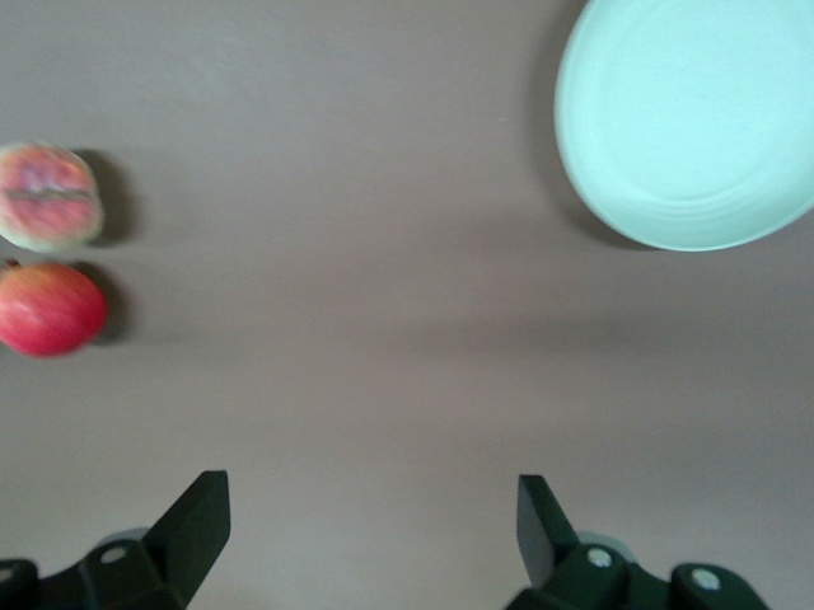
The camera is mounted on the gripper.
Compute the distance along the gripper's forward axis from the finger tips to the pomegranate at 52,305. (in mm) 227 millimeters
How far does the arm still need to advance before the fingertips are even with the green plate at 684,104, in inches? 8.8 inches
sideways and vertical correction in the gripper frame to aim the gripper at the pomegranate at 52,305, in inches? 10.5 inches left; 1.4 inches up
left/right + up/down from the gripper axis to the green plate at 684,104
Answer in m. 0.219 meters right; 0.187 meters up
